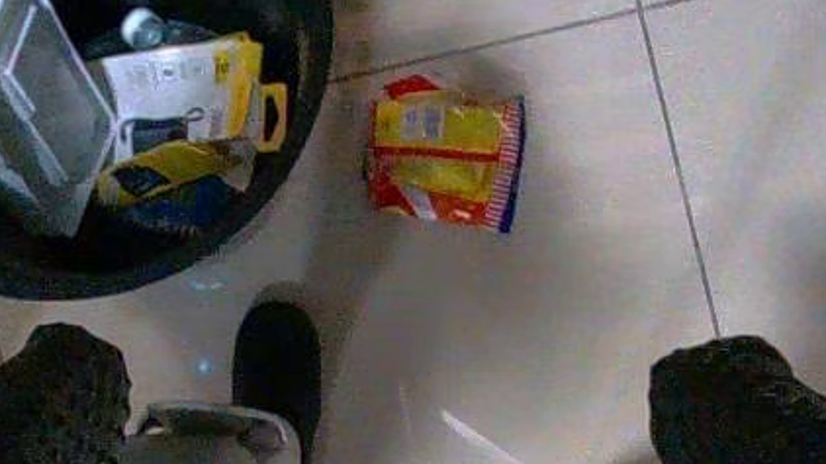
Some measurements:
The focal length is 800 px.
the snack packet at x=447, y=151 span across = 0.11 m
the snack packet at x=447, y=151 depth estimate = 0.58 m
